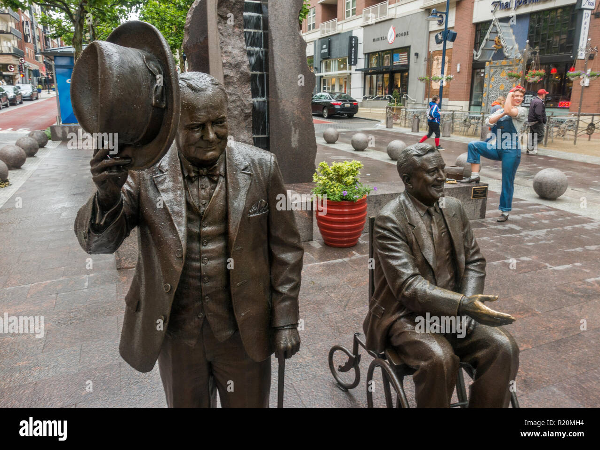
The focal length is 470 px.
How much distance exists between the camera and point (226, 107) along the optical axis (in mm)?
2179

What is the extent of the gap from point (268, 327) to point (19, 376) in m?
2.78

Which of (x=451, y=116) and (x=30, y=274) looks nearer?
(x=30, y=274)

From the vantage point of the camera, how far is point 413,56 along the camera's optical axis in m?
34.7

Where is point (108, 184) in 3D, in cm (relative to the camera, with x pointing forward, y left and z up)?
(187, 76, 16)

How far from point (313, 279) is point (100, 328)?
2534 millimetres

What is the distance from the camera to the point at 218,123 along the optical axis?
2.10 m

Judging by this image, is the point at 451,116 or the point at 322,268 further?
the point at 451,116

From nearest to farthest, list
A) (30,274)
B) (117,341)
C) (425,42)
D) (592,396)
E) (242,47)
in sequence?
(592,396) → (117,341) → (30,274) → (242,47) → (425,42)

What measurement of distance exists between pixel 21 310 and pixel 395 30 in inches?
1447

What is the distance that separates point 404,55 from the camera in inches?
1420

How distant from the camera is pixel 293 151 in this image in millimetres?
9696

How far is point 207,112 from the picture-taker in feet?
6.71

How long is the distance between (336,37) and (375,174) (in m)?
37.3

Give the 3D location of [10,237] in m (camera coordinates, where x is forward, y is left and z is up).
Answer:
(7.65, 4.72, -0.21)

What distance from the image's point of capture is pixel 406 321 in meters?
2.94

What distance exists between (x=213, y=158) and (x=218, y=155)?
0.02 m

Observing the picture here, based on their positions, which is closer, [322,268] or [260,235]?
[260,235]

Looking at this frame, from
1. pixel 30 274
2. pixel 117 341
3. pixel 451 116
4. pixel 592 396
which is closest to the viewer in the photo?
pixel 592 396

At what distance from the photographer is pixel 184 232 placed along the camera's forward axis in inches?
85.0

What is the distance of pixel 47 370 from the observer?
405 centimetres

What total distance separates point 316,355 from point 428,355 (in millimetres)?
1728

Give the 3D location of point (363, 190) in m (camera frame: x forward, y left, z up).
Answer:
(7.01, -0.94, 0.52)
